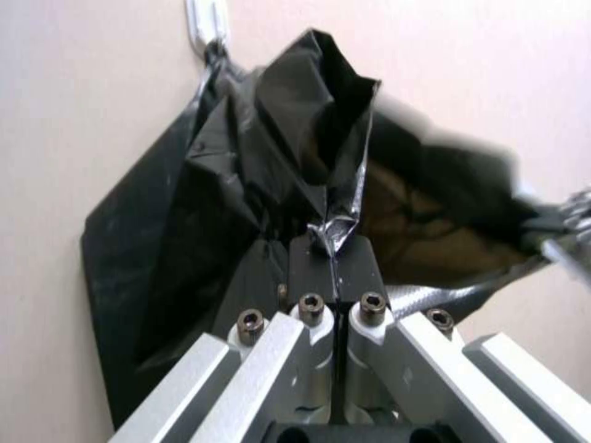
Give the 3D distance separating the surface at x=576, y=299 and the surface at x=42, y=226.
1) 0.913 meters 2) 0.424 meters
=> 1
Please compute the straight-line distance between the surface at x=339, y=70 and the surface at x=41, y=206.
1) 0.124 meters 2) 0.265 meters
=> 2
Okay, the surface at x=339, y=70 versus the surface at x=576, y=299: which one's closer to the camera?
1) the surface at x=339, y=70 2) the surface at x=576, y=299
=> 1
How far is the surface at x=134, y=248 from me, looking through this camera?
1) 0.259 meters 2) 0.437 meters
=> 1
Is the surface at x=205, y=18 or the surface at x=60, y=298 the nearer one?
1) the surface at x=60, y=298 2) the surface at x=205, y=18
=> 1
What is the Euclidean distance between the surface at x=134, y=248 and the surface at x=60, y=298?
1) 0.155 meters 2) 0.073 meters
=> 2
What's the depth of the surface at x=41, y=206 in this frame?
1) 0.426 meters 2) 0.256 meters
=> 2
